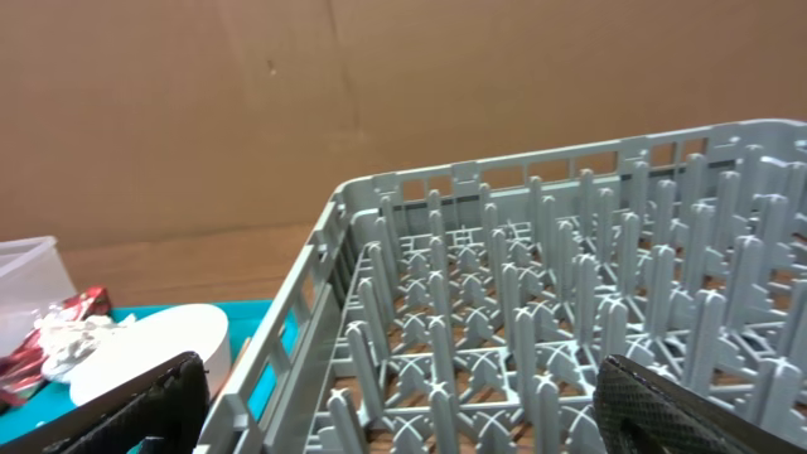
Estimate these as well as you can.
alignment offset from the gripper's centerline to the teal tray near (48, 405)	left 0.322 meters, then down 0.232 meters
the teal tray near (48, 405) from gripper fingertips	0.442 meters
